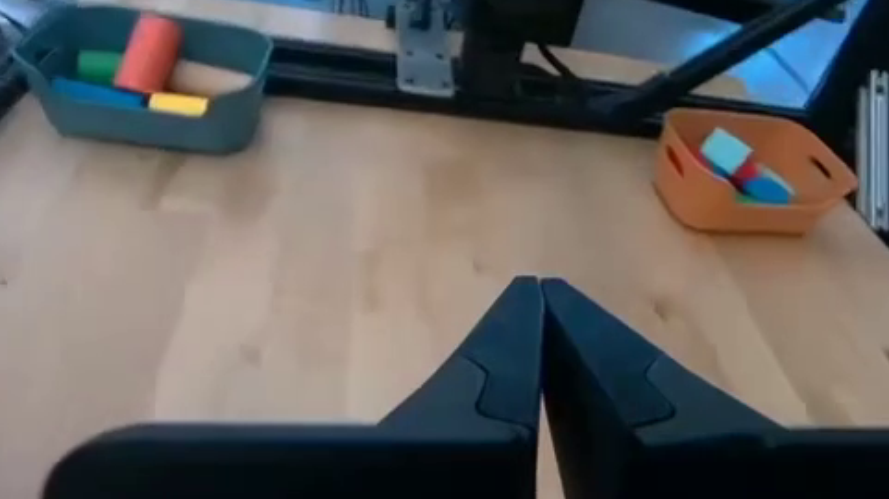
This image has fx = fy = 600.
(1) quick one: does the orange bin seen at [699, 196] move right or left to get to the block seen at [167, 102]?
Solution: left
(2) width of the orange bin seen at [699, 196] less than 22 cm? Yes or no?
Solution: yes
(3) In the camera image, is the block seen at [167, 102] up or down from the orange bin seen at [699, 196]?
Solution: up
